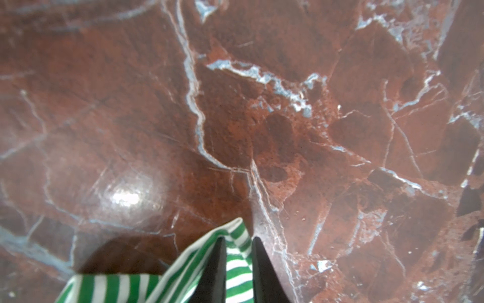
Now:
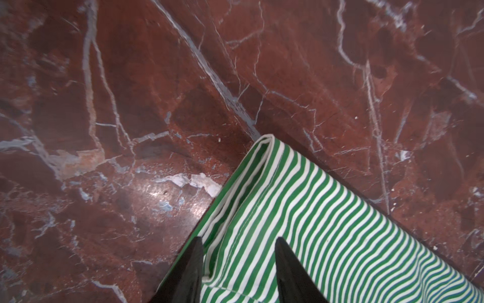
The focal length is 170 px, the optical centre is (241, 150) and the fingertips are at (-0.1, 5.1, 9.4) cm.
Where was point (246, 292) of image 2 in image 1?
out of view
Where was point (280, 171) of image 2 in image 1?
out of view
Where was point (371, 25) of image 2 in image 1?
[251, 111]
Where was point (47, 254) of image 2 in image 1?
out of view
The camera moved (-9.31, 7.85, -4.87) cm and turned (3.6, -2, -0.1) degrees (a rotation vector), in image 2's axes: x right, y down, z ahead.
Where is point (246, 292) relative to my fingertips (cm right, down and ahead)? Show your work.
Match in image 1: out of view, so can't triangulate
Depth ≈ 14.3 cm
Right of the camera ≈ 0.4 cm
Down from the camera ≈ 11.1 cm
Offset = (right, down, depth) − fingertips = (0.4, 11.1, 14.3) − (-0.1, 5.1, 9.4) = (0.5, 6.0, 4.9) cm
Between the fingers? no
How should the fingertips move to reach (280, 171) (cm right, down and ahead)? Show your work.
Match in image 1: out of view, so can't triangulate
Depth ≈ 12.4 cm
Right of the camera = (x − centre x) × depth ÷ focal length = (280 − 241) × 12.4 ÷ 170 = 2.8 cm
Down from the camera = (y − centre y) × depth ÷ focal length = (171 − 150) × 12.4 ÷ 170 = 1.5 cm
Offset = (right, down, depth) − fingertips = (2.8, 1.5, 12.4) − (-0.1, 5.1, 9.4) = (2.9, -3.6, 3.0) cm
Between the fingers? no
